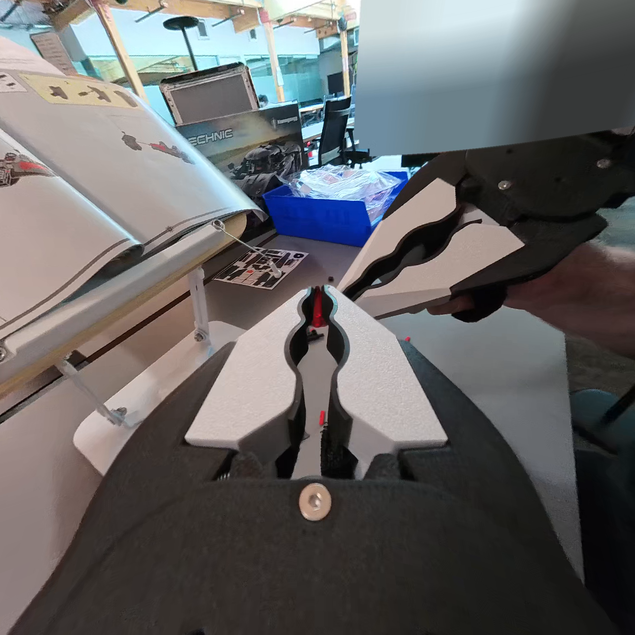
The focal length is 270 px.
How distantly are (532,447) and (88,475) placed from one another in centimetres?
42.8

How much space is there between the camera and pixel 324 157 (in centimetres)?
232.1

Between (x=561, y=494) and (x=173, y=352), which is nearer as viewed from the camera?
(x=561, y=494)

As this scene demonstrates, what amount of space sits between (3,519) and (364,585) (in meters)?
0.400

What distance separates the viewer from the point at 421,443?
63mm

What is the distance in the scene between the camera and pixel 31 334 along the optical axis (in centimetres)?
16.1

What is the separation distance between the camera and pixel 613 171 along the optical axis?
12.4 cm

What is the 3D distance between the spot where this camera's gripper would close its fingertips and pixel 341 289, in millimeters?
14

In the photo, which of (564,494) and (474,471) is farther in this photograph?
(564,494)

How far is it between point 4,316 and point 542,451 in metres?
0.405

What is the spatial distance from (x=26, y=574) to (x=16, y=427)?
19.5 cm

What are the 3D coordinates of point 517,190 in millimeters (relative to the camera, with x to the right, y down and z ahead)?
(101, -64, 135)

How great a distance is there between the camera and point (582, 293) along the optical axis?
17.9 centimetres

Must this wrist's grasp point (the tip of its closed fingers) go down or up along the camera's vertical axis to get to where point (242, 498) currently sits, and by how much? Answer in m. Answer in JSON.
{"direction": "down", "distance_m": 0.049}

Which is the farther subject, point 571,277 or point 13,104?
point 13,104

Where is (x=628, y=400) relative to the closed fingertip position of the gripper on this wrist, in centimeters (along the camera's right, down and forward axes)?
(98.4, 27.7, 69.1)

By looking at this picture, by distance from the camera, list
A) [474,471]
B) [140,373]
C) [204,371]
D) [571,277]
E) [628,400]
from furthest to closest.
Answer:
[628,400] → [140,373] → [571,277] → [204,371] → [474,471]

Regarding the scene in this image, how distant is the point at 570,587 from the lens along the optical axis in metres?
0.043

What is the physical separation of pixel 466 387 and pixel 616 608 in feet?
0.536

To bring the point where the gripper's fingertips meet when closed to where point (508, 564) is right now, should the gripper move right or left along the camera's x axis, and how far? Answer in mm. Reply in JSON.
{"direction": "right", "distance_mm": 30}

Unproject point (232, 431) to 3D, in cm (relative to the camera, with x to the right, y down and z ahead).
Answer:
(-2.1, 2.8, 6.5)

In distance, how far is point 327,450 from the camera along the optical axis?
0.831 feet

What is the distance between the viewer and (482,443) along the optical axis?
0.063 m

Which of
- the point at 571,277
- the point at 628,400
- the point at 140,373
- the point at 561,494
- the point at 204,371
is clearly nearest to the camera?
the point at 204,371

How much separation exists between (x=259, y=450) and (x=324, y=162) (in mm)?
2698

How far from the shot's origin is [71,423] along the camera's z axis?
1.071 ft

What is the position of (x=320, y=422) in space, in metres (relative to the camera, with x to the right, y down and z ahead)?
(0.004, 0.110, 0.277)
